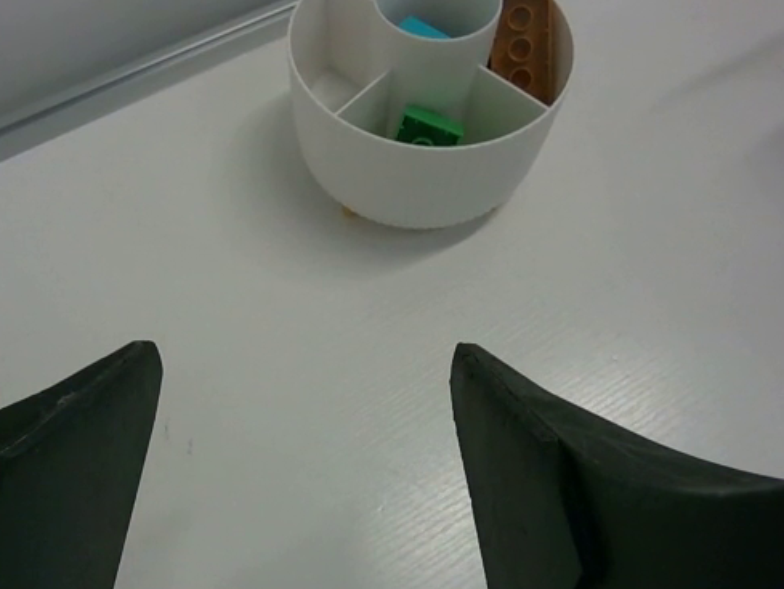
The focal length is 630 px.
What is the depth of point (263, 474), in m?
0.316
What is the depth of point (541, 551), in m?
0.089
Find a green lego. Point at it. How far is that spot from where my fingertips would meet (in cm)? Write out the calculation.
Where the fingertips would meet: at (302, 356), depth ≈ 14.9 cm
Green lego: at (424, 127), depth ≈ 30.9 cm
Forward = object depth - fingertip depth = 30.9 - 14.9 = 16.0 cm
Right of the fingertips ≈ 5.4 cm
Down from the fingertips ≈ -9.5 cm
Distance = √(forward² + right² + down²) = √(16.0² + 5.4² + (-9.5)²) = 19.4 cm
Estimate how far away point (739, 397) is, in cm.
32.8
